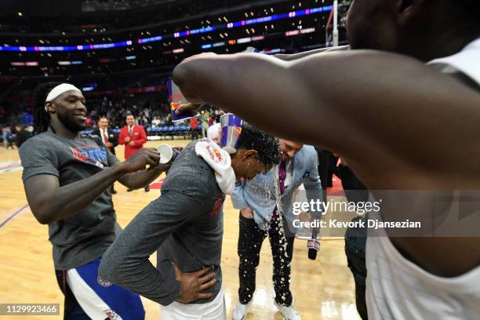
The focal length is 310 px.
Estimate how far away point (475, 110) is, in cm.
66.7
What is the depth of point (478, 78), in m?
0.67
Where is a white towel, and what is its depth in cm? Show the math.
Position in the image: (217, 164)
Endpoints: (202, 139), (233, 190)
Span in the image = sqrt((233 - 202)^2 + (190 - 139)^2) = 60 px
Real span: about 29.0 cm
Distance from the camera = focal length * real span / span in the image = 310 * 29.0 / 60 = 149.8 cm
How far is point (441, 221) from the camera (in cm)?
74.2
